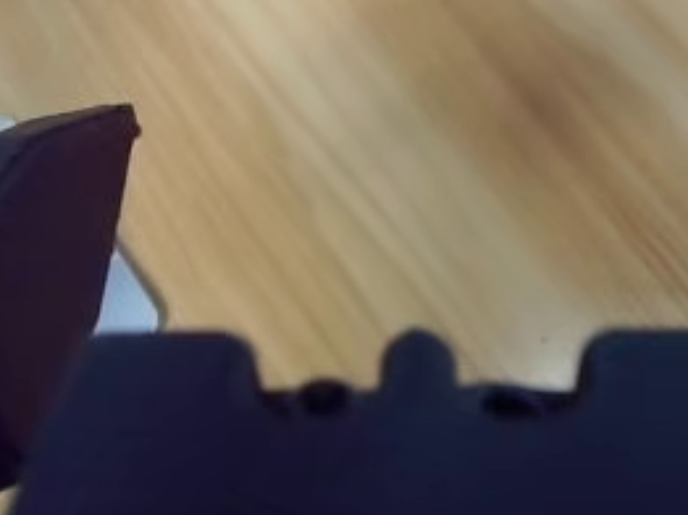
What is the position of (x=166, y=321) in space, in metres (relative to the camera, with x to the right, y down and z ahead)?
(-0.075, 0.026, 0.348)

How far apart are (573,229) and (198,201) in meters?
0.160

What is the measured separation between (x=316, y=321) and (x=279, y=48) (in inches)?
4.70

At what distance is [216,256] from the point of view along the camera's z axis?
34.3cm

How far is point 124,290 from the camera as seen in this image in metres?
0.343

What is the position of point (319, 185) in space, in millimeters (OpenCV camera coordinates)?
(-11, -31, 335)

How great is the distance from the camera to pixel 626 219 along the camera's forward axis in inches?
12.25

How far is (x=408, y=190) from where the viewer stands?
12.90 inches

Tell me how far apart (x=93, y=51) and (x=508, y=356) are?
226 millimetres

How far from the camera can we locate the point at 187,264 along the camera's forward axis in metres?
0.345

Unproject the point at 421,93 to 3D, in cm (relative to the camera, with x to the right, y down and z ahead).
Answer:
(3.3, -7.0, 32.7)

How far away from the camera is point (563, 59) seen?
1.037 ft

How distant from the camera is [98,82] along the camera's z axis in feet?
1.162

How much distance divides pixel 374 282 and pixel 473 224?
0.048 meters

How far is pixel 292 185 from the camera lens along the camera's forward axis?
337 mm

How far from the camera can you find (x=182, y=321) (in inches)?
13.66
